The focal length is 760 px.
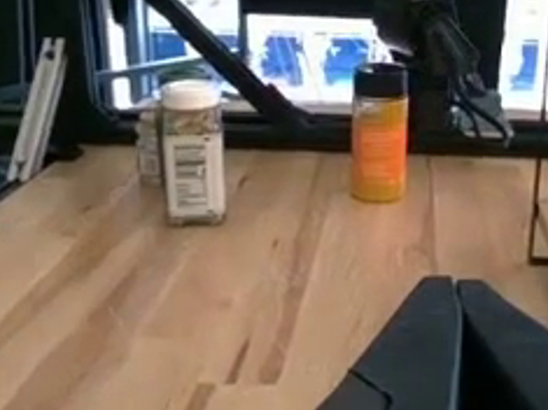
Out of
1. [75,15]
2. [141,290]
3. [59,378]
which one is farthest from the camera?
[75,15]

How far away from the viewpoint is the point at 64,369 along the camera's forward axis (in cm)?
43.4

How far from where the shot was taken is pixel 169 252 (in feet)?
1.847

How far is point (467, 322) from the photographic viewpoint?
0.284 feet

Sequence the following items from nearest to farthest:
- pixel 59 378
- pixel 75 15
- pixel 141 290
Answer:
pixel 59 378 < pixel 141 290 < pixel 75 15

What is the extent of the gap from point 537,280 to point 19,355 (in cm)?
32.4

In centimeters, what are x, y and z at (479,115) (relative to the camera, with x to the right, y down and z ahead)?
(21.5, -9.4, 76.8)

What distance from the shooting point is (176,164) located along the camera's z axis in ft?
1.921

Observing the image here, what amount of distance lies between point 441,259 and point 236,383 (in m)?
0.193

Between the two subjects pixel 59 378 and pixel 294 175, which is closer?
pixel 59 378

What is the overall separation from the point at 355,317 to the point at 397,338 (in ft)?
1.272

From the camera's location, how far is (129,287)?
1.694 feet

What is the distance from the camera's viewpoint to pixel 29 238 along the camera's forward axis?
0.596 metres

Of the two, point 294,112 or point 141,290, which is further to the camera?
point 294,112

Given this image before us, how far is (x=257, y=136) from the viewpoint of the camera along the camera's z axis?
0.788 meters

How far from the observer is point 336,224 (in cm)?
59.9

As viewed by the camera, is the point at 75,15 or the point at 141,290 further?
the point at 75,15

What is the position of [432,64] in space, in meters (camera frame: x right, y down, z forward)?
(0.156, -0.138, 0.724)

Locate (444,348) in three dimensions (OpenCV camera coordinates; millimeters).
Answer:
(18, 15, 80)

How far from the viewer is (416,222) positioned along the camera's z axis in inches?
23.51

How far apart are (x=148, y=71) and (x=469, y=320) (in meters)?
0.750

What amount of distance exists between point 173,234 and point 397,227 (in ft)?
0.564

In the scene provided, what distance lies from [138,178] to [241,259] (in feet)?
0.657
